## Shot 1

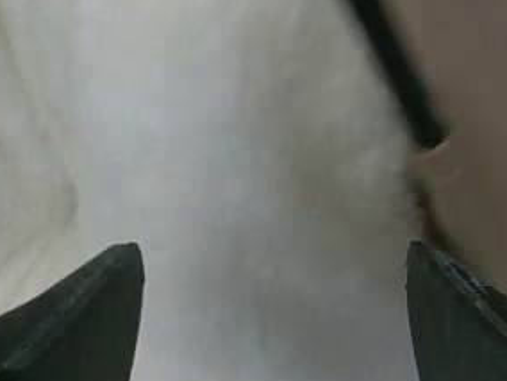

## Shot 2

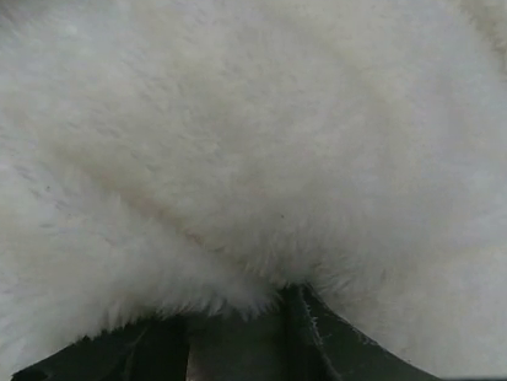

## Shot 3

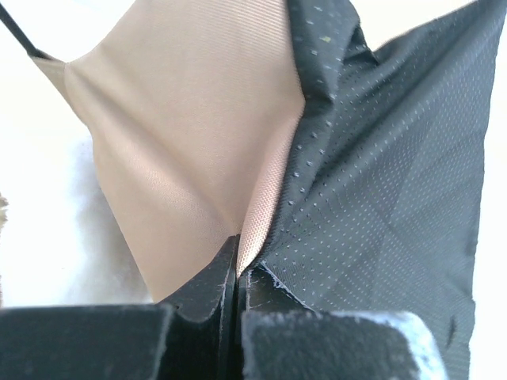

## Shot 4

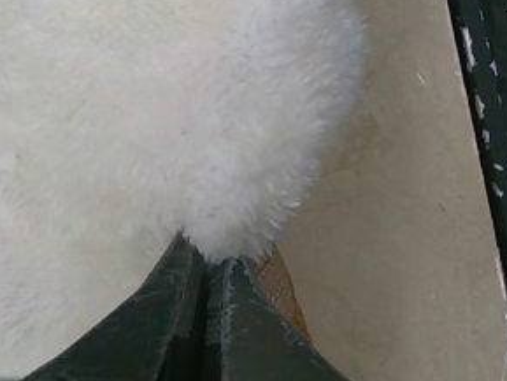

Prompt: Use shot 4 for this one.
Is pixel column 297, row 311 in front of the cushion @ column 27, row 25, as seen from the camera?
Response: No

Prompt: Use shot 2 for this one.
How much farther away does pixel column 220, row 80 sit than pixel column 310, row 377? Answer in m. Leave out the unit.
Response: 0.045

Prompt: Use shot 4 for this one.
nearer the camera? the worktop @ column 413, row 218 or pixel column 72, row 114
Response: pixel column 72, row 114

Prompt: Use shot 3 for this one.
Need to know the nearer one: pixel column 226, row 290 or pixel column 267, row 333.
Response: pixel column 267, row 333

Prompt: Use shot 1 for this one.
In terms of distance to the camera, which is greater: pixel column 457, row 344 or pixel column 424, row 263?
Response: pixel column 424, row 263

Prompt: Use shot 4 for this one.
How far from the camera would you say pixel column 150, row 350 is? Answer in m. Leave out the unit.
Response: 0.087

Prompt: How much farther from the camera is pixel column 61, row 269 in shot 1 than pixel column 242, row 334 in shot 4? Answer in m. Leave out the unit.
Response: 0.189

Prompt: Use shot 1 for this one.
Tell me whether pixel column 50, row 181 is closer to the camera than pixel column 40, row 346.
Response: No

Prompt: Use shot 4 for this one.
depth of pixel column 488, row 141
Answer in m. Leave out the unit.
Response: 0.273

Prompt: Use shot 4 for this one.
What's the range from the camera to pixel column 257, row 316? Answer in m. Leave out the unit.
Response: 0.098

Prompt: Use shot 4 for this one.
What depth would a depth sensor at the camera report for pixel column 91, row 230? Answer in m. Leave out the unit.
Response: 0.162

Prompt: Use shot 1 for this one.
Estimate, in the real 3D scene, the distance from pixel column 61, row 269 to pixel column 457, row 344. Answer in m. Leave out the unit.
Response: 0.203

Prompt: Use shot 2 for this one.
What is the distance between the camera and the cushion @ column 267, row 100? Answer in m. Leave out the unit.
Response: 0.119

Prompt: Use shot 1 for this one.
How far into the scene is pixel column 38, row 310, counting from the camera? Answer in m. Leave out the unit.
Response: 0.106

